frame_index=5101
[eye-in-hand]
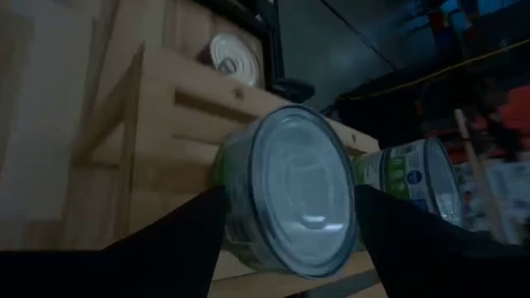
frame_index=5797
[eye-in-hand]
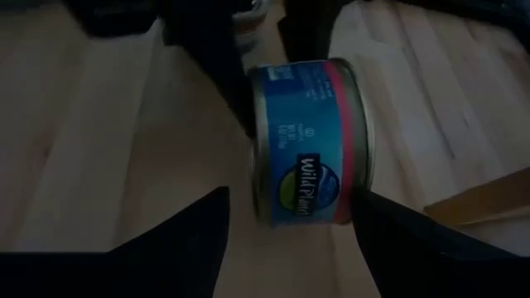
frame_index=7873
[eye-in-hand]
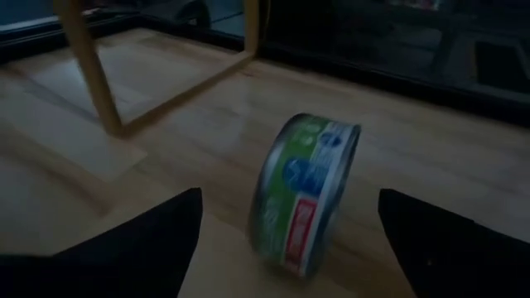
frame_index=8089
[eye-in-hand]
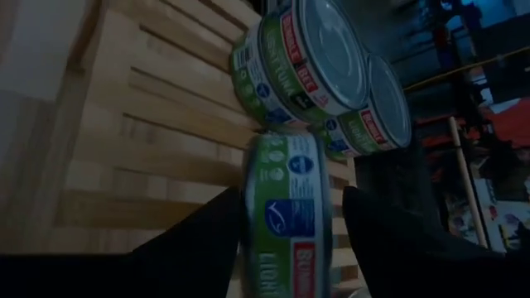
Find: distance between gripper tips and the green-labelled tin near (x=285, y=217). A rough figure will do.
2 cm
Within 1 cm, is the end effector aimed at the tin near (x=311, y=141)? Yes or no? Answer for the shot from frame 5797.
No
